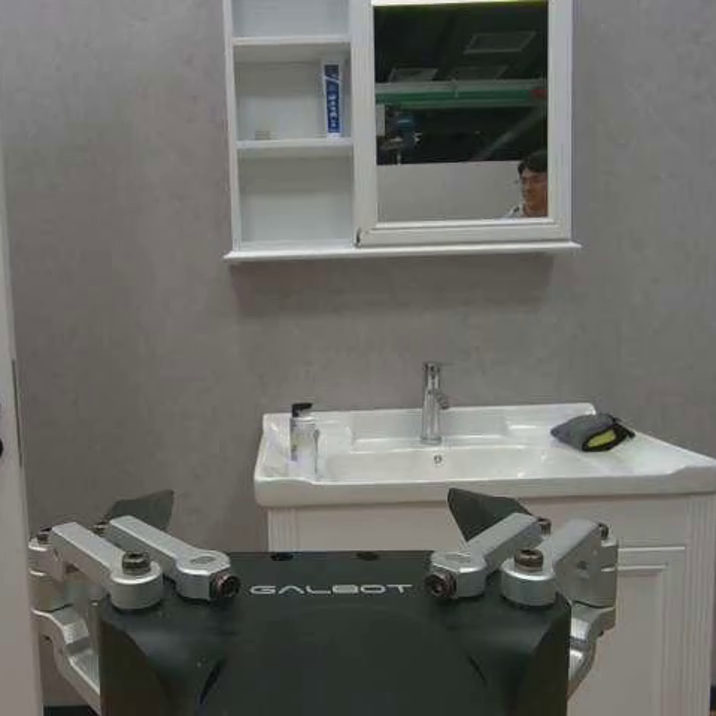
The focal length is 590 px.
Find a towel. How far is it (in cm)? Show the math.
Pixel: (591, 433)
Edges: (555, 439), (627, 427)
Size in pixels = √((627 - 555)² + (439 - 427)²) = 73 px
Physical size ≈ 14.8 cm
Depth = focal length · physical size / size in pixels = 590 · 14.8 / 73 = 119.6 cm
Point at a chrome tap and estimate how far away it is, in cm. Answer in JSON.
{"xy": [436, 400], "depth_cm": 134.4}
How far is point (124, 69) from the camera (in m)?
1.360
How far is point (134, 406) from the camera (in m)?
1.444
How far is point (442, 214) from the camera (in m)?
1.321
